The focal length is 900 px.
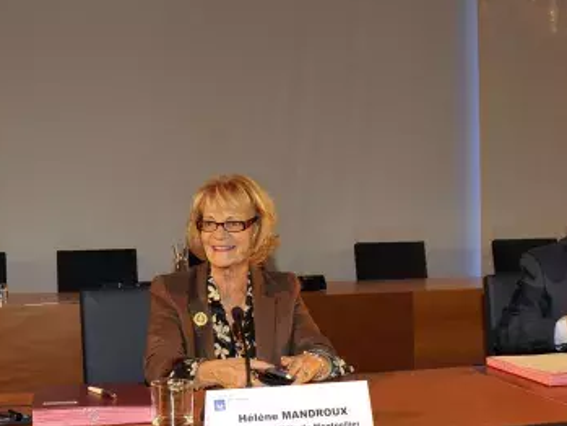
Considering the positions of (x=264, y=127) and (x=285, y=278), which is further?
(x=264, y=127)

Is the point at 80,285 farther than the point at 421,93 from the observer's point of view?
No

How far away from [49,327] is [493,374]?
2.20 m

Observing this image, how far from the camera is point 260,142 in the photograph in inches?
231

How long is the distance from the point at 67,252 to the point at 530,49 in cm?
339

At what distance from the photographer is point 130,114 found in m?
5.64

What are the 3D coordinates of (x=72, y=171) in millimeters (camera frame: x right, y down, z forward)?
(-1313, -257, 5554)

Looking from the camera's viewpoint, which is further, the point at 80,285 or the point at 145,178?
the point at 145,178

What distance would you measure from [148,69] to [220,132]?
1.99 ft

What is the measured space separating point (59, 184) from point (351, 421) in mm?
4267

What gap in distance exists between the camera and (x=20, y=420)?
5.73 feet

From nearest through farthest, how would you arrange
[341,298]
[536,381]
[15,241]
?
[536,381], [341,298], [15,241]

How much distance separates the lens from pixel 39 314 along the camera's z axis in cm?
381

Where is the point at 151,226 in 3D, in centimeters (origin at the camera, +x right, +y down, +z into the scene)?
(-84, 9, 570)

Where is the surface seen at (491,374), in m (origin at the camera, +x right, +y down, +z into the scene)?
(0.51, 0.40, 2.25)

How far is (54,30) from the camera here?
551 cm

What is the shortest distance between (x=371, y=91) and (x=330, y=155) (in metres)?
0.50

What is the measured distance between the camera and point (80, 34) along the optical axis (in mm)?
5547

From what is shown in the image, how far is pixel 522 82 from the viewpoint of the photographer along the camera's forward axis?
6.12 metres

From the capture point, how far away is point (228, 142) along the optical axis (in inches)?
229

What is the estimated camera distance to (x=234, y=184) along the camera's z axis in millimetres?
2503

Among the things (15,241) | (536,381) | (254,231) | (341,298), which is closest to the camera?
(536,381)

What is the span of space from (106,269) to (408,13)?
2.74m
